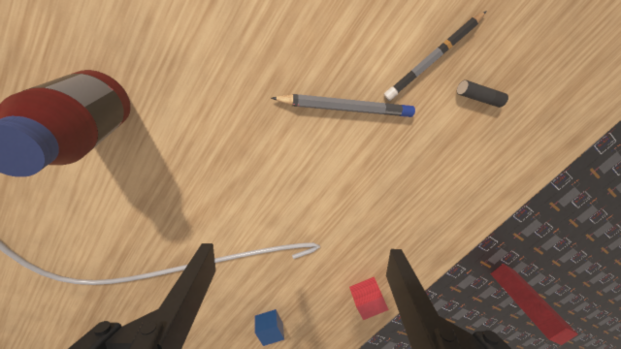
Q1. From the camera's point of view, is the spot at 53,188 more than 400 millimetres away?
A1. no

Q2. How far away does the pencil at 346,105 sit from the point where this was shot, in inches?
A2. 10.1 inches

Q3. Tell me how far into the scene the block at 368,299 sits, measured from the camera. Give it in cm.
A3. 37.7 centimetres

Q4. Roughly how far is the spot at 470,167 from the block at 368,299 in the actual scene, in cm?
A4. 21.0 centimetres

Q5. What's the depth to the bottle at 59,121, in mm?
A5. 163 millimetres

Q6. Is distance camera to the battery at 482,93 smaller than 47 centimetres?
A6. yes

